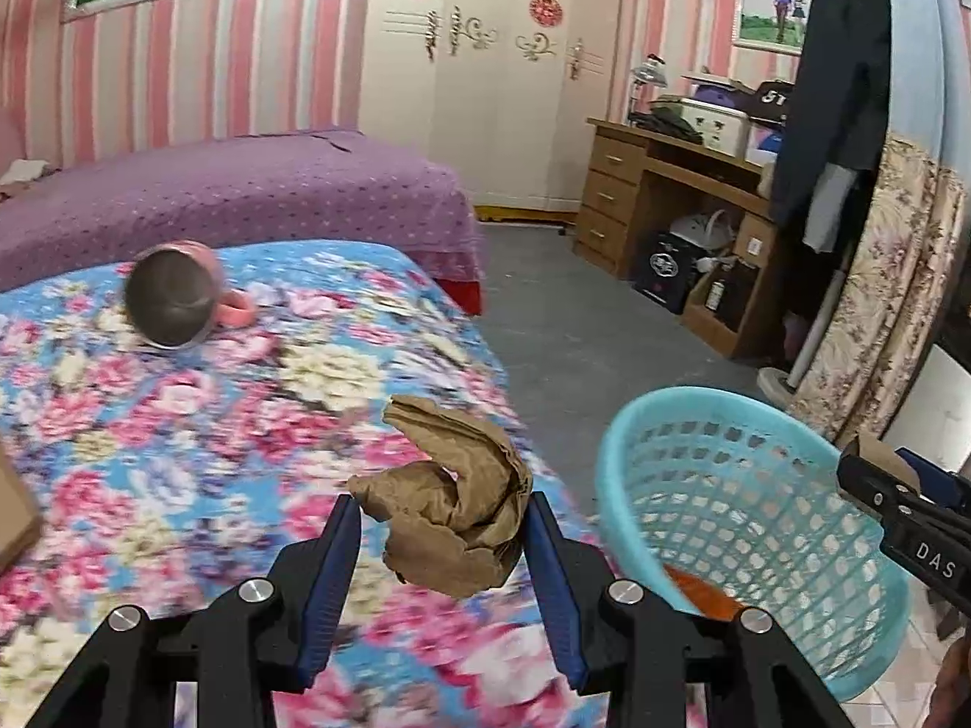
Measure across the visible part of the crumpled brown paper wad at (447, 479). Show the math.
Physical size ≈ 4.6 cm
Edges: (411, 584), (470, 418)
Apparent size = sqrt((470 - 411)^2 + (584 - 418)^2) = 176 px
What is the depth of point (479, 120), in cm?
219.6
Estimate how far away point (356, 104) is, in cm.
201.4
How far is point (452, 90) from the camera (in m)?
2.044
